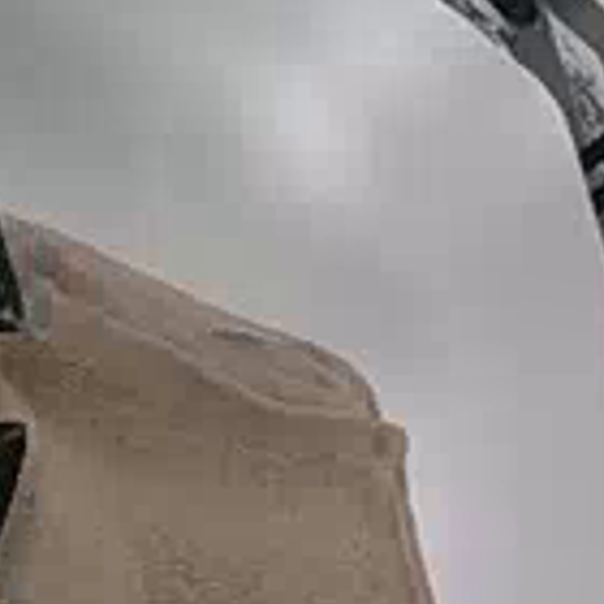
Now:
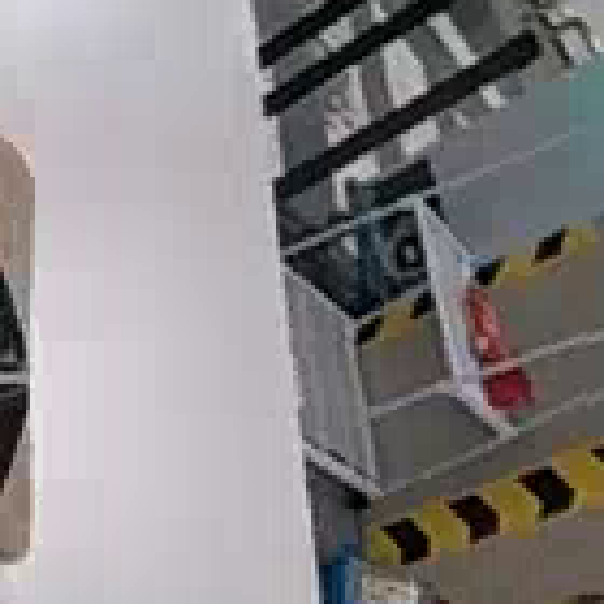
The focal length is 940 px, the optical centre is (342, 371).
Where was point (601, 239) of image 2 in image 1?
out of view
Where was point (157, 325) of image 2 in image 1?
[569, 556]
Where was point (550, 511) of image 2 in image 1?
out of view
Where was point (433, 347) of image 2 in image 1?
out of view
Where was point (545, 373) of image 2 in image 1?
out of view
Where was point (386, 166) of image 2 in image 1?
out of view
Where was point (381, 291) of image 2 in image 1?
out of view
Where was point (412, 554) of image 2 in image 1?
out of view
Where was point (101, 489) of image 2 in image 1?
out of view
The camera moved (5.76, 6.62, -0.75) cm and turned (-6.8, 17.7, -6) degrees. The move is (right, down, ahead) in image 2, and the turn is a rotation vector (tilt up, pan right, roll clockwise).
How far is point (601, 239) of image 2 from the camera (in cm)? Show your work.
Match in image 1: out of view, so can't triangulate
Estimated depth ≈ 239.8 cm
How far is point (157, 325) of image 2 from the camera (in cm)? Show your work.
Match in image 1: (569, 556)
Lens distortion: small
With the camera's turn undone = (569, 556) rotated by (6.8, -17.7, 6) degrees = (259, 446)
Parallax in y = 446 - 325 = 121 px
Pixels from centre = 446 - 371 = 75 px
Depth = (focal length × move down - pixels from centre × move ahead) / parallax = (940 × 6.62 - 75 × (-0.75)) / 121 = (6222.8 - (-56.25)) / 121 = 6279.05 / 121 = 51.9 cm
